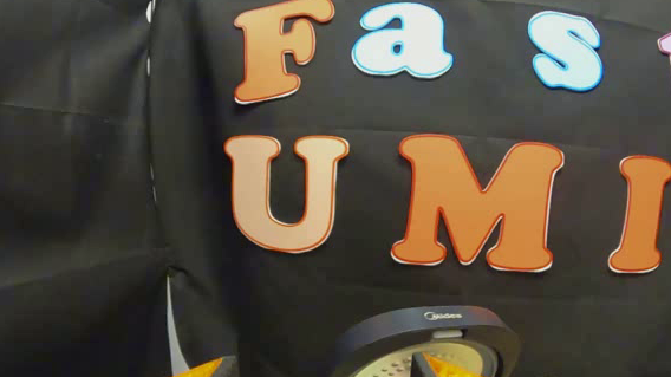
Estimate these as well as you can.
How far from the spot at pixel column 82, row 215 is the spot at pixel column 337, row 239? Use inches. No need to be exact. around 23 inches
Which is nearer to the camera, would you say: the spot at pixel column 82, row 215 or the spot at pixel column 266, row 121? the spot at pixel column 82, row 215
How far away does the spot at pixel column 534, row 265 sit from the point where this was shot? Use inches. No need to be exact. around 29 inches
